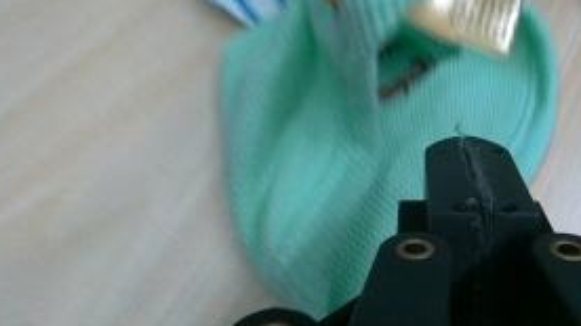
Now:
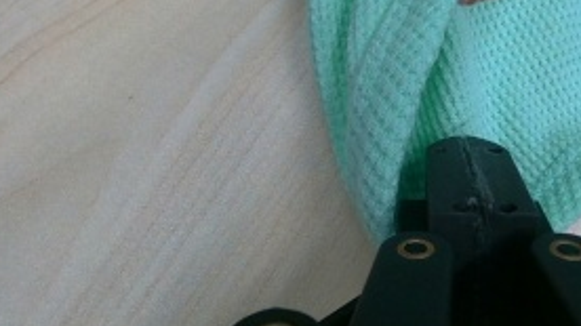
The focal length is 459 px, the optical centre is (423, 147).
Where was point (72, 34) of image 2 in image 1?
[119, 127]
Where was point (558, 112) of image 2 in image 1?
hidden
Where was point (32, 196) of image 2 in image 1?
[85, 245]
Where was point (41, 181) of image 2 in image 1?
[92, 234]
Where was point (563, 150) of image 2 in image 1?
hidden
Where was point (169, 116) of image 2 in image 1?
[188, 185]
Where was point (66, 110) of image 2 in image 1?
[112, 182]
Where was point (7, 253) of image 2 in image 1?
[65, 288]
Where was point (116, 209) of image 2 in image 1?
[147, 253]
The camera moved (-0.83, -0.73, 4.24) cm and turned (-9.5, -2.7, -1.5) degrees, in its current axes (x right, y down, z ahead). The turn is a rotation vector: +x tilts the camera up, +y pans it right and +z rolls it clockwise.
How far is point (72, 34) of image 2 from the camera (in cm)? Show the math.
Match in image 1: (119, 127)
Lens distortion: small
With the camera's turn undone = (119, 127) rotated by (9.5, 2.7, 1.5) degrees = (145, 44)
Disparity in x = 145 - 72 = 73 px
Pixels from centre = 145 - 423 = -278 px
Depth = (focal length · move right - pixels from centre · move ahead) / disparity = (459 · (-0.83) - (-278) · 4.24) / 73 = (-380.97 - (-1178.72)) / 73 = 797.75 / 73 = 10.9 cm
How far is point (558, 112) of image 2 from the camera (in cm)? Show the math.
Match in image 1: hidden, so can't triangulate
Depth by eye ≈ 10.6 cm
